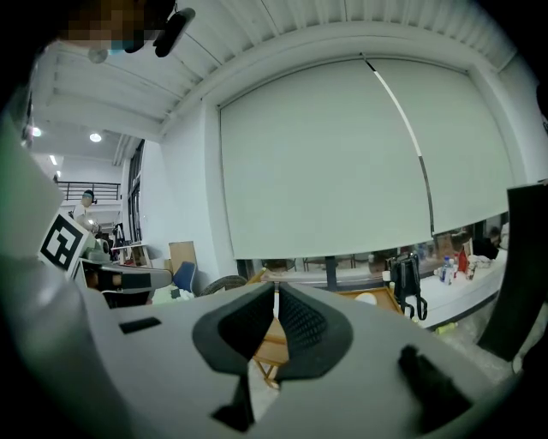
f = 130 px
In the comparison between the surface at column 377, row 271 and the surface at column 376, row 126, the closer to the camera is the surface at column 376, row 126.
The surface at column 326, row 135 lies at roughly 0.87m from the camera.
The camera is separated from the surface at column 391, row 227 by 0.74m.
The estimated depth of the surface at column 226, row 249 from the camera is 1.19m.
The surface at column 180, row 215 sits 1.28m from the camera.
Looking through the camera, the surface at column 295, row 243 is about 1.01m away.
